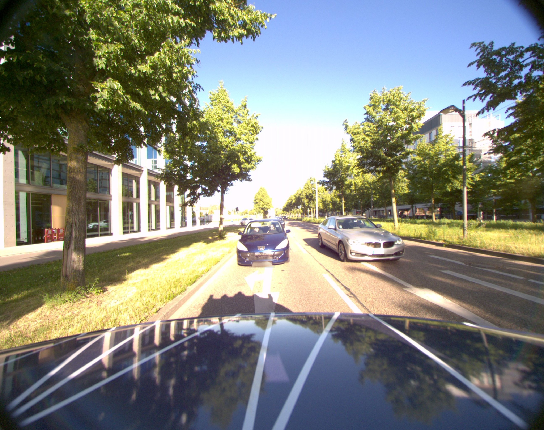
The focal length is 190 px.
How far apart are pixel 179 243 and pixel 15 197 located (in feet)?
29.7

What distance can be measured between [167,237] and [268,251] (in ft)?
48.8

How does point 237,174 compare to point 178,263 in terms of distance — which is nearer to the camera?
point 178,263

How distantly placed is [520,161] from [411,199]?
30.0 meters

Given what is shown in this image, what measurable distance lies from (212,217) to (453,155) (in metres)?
51.2

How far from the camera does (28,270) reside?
660 centimetres

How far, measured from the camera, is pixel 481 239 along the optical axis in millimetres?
8317

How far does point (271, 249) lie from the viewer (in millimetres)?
5999

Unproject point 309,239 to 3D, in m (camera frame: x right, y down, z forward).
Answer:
(2.44, 1.51, 12.81)

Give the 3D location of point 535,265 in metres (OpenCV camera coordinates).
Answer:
(7.39, 1.35, 5.38)

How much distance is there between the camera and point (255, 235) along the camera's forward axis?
7600 millimetres

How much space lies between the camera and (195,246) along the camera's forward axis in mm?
10934

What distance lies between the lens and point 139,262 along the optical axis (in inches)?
281

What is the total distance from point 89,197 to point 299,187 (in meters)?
54.2

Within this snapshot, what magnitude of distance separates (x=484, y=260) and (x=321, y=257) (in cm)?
530

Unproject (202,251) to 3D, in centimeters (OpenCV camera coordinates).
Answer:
(-339, 162, 918)

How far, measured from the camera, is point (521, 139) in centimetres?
635

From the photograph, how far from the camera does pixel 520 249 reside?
6.17m

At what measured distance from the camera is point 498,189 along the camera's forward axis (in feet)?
81.7

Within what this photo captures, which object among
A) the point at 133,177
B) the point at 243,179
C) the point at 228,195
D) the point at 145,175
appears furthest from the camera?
the point at 133,177

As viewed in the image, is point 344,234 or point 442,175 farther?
point 442,175

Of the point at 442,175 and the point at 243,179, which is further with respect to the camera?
the point at 442,175

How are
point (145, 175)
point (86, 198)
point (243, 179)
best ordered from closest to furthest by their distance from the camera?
point (243, 179)
point (86, 198)
point (145, 175)
